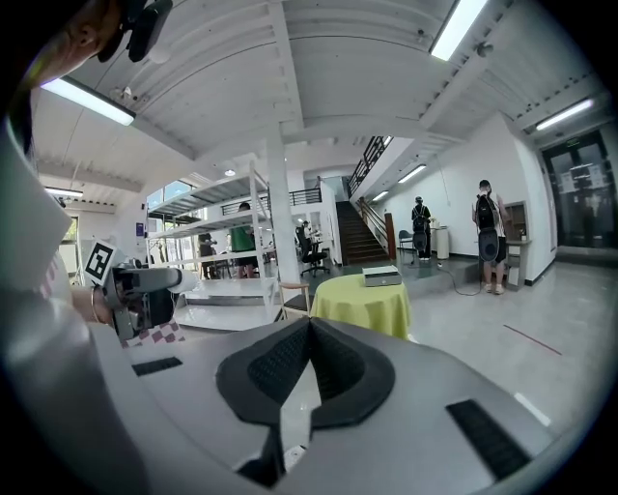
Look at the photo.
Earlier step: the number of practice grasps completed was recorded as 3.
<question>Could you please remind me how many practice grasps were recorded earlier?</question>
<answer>3 practice grasps</answer>
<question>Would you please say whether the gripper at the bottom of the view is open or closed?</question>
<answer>Closed, or nearly so</answer>
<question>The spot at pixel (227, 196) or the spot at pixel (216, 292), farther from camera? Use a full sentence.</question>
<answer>Between the spot at pixel (227, 196) and the spot at pixel (216, 292), the greater distance from the camera belongs to the spot at pixel (227, 196).</answer>
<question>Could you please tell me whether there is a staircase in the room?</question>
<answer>Yes, there is a staircase toward the back of the room.</answer>
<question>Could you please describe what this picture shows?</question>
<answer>A wide-angle view from a gripper shows a bright white room with a round table under a yellow-green cloth, metal shelving, a staircase and several people.</answer>
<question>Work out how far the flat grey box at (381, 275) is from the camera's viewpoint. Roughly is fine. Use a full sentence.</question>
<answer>The camera's distance to the flat grey box at (381, 275) comes out to 3 ft.</answer>
